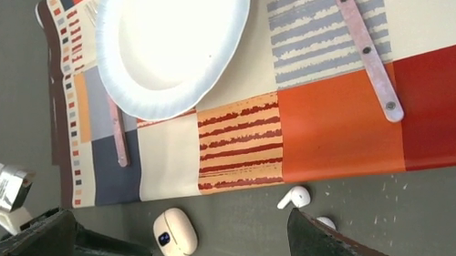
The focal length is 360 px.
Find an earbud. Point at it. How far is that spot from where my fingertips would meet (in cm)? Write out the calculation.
Where the fingertips would meet: at (181, 219), depth ≈ 14.9 cm
Earbud: at (296, 195), depth ≈ 29.9 cm
Forward = object depth - fingertip depth = 29.9 - 14.9 = 15.0 cm
Right of the fingertips ≈ 9.3 cm
Down from the fingertips ≈ 0.1 cm
Straight-line distance = √(forward² + right² + down²) = √(15.0² + 9.3² + 0.1²) = 17.6 cm
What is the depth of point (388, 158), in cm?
25.6
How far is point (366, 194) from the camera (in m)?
0.277
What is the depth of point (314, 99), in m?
0.297
